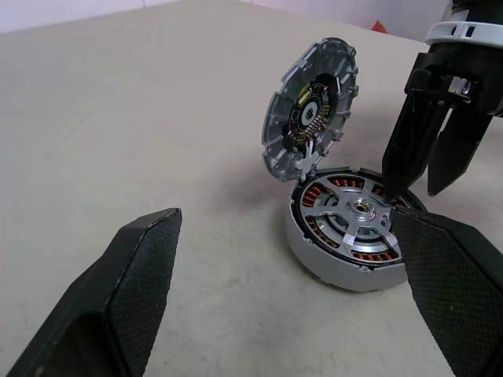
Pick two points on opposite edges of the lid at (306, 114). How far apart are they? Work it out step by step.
Actual span ≈ 8.4 cm
Edge pixels: (281, 180), (337, 38)
Apparent span = √((337 − 281)² + (180 − 38)²) = 153 px
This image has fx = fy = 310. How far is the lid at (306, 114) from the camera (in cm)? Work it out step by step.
Distance = focal length × actual span / apparent span = 310 × 8.4 / 153 = 17.0 cm
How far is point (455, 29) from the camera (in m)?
0.167
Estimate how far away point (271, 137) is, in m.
0.169
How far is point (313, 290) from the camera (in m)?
0.182
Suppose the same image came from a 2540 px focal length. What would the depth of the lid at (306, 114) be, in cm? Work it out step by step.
Distance = focal length × actual span / apparent span = 2540 × 8.4 / 153 = 139.5 cm
